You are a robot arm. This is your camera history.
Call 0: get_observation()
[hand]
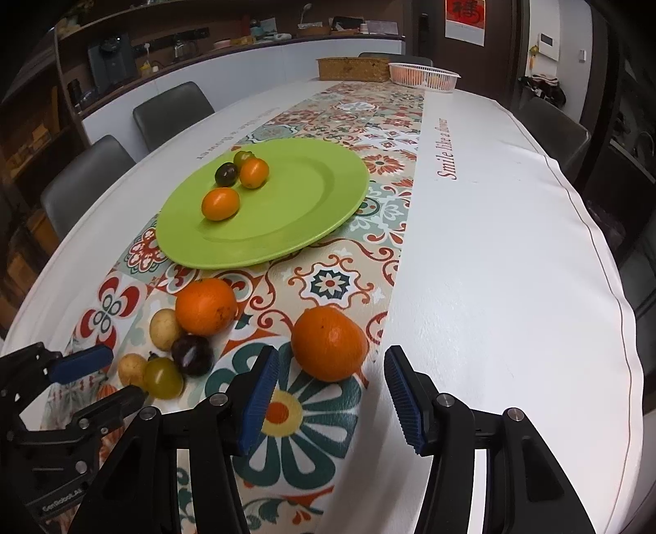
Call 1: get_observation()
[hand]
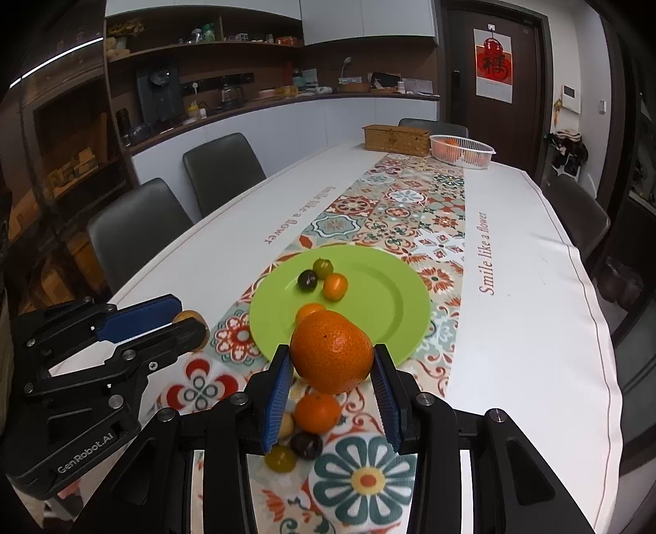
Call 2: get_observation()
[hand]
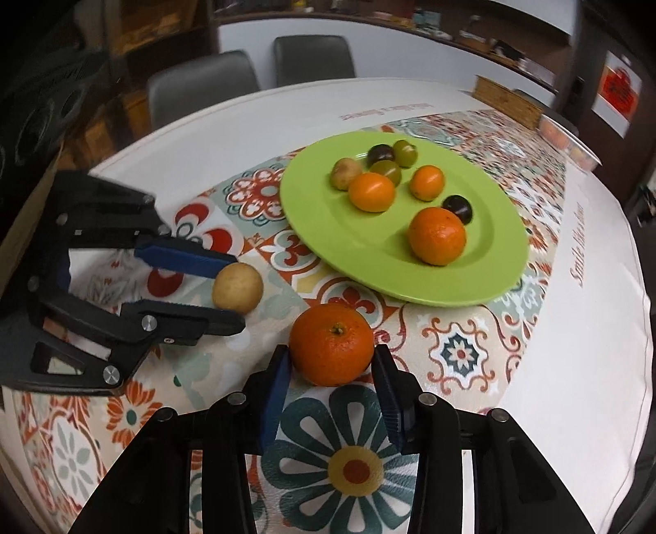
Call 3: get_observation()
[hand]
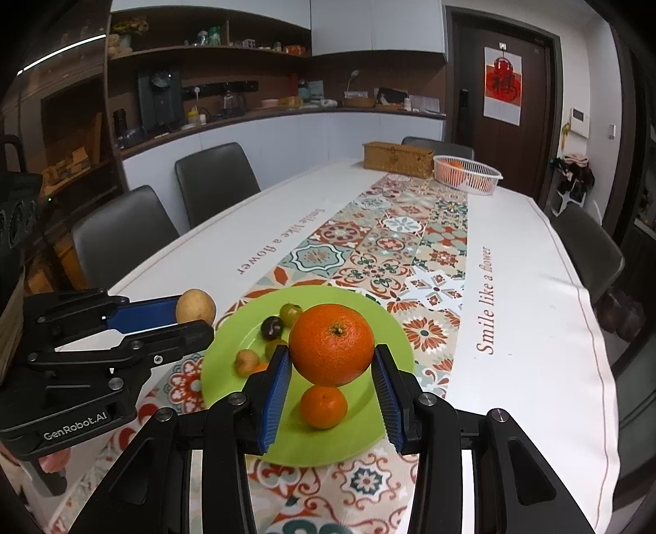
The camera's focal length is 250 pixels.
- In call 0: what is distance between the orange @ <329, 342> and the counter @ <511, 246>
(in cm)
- 19.2 cm
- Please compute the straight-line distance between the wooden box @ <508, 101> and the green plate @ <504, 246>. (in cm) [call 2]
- 82.2 cm
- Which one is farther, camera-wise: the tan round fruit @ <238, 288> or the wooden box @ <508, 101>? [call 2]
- The wooden box
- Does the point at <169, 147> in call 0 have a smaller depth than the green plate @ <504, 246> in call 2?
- No
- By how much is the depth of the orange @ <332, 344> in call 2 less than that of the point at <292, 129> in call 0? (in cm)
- 27.4 cm
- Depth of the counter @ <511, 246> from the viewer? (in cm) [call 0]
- 18.8 cm
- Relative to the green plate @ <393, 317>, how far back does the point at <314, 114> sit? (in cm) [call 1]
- 132.6 cm
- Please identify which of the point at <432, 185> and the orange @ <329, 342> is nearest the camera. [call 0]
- The orange @ <329, 342>
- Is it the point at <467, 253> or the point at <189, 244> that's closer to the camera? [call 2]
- The point at <189, 244>
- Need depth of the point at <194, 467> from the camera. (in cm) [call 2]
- 9.4 cm
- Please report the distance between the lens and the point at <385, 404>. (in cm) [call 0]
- 12.6 cm
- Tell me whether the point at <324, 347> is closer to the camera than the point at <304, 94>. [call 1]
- Yes
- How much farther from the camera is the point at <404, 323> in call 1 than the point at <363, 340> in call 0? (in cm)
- 15.7 cm
